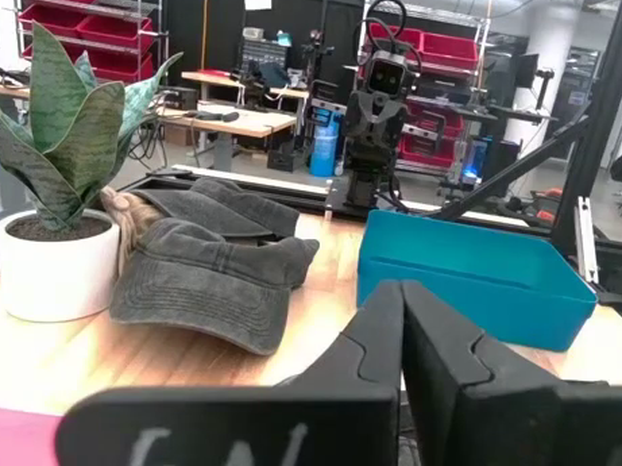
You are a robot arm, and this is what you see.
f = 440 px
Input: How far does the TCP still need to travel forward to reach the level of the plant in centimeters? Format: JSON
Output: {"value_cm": 25}
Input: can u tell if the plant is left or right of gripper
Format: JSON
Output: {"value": "left"}
